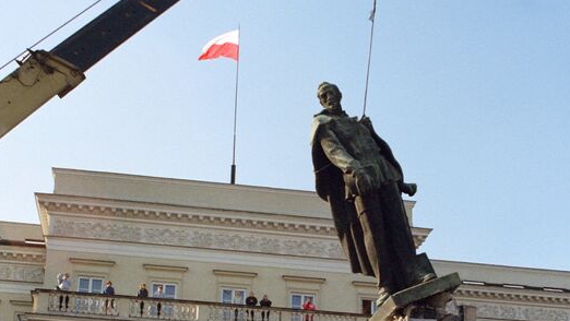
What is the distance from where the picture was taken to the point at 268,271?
42.0m

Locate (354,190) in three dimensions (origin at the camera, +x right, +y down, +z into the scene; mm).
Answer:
(433, 188, 7080)

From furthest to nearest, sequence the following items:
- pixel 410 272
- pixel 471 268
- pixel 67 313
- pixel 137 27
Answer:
pixel 471 268, pixel 67 313, pixel 137 27, pixel 410 272

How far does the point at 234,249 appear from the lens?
4191 centimetres

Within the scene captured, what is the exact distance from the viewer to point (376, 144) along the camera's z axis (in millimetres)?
7401

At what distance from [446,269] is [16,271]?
17110mm

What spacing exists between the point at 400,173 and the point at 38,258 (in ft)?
118

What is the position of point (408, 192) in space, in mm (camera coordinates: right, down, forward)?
(814, 212, 7447)

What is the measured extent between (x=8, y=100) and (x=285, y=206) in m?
30.6

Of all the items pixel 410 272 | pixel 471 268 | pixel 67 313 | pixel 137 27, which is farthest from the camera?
pixel 471 268

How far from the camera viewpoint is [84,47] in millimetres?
12770

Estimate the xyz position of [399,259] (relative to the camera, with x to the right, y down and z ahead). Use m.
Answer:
(0.71, 0.62, 7.07)

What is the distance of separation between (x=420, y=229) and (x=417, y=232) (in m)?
0.25

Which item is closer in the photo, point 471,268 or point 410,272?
point 410,272

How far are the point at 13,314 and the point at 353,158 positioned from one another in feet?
118

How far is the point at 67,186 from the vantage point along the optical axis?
41339 millimetres

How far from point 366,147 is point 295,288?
3532cm

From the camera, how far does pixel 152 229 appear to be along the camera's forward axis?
136 ft

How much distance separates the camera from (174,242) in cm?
4159

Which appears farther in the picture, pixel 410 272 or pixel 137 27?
pixel 137 27

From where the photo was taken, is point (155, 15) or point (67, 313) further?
point (67, 313)

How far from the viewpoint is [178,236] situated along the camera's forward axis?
4169 centimetres

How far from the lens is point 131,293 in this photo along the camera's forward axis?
134 ft
